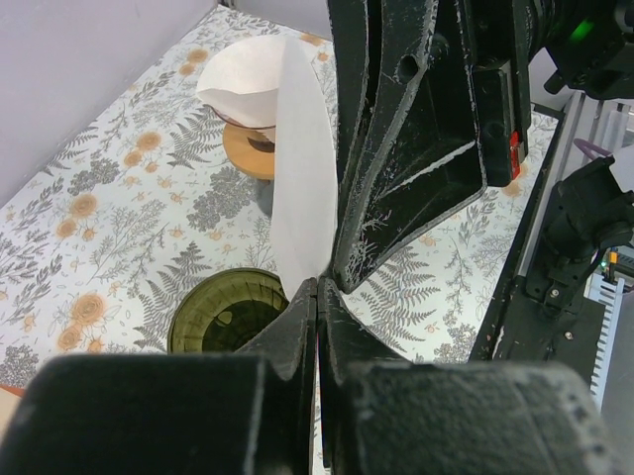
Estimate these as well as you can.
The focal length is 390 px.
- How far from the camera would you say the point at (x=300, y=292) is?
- 12.8 centimeters
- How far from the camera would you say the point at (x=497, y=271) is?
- 52.6 centimeters
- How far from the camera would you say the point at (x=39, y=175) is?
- 62.1 centimeters
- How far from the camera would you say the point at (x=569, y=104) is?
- 66.5 centimeters
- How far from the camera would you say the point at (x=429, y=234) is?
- 55.4 centimeters
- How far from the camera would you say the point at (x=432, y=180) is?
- 16.6 centimeters
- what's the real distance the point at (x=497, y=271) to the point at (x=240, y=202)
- 38.1 centimeters
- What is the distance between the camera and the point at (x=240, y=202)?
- 58.8 centimeters
